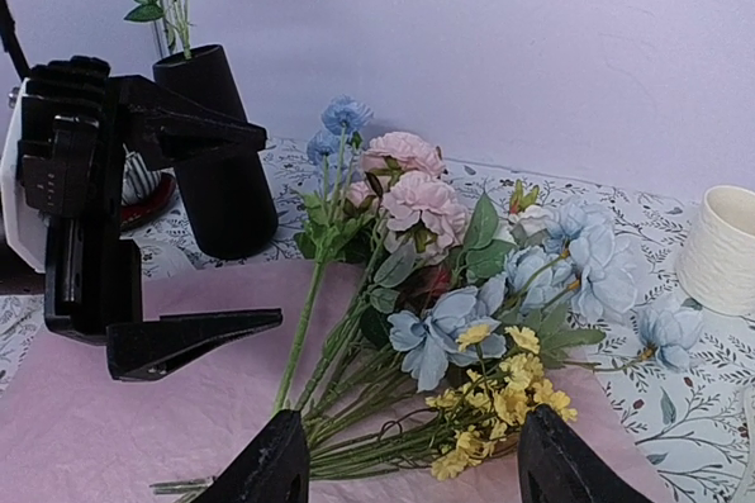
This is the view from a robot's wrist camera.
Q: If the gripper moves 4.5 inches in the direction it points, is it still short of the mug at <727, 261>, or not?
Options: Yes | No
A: Yes
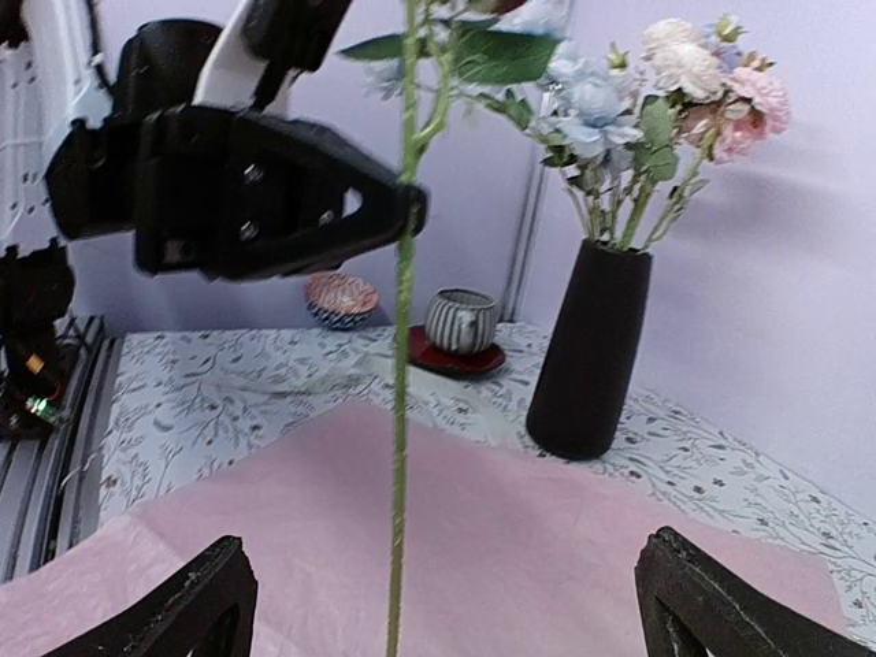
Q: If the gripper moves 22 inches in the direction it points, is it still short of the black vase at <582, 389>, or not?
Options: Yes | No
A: No
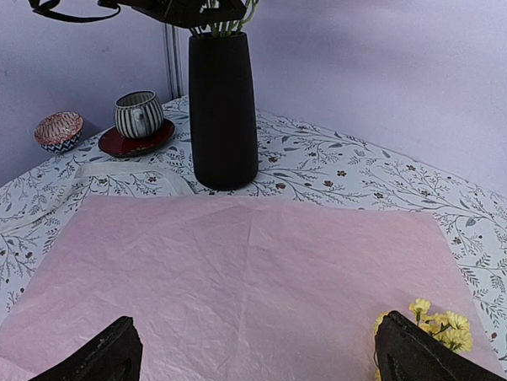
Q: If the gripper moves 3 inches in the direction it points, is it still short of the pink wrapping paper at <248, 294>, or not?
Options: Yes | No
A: Yes
